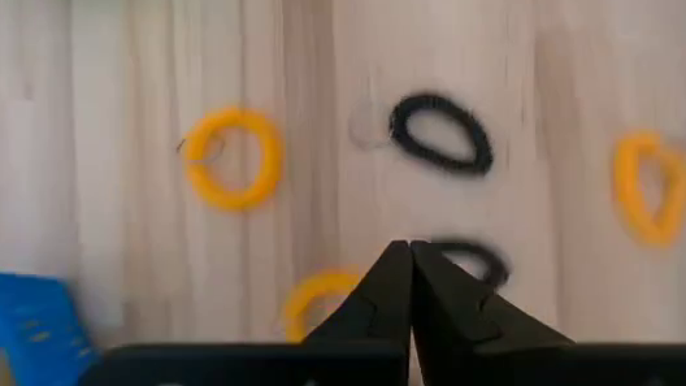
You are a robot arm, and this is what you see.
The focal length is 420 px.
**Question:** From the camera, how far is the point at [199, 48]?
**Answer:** About 23.1 cm

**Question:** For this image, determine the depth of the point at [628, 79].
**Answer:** About 21.7 cm

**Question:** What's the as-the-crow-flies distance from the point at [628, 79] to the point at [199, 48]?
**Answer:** About 23.3 cm

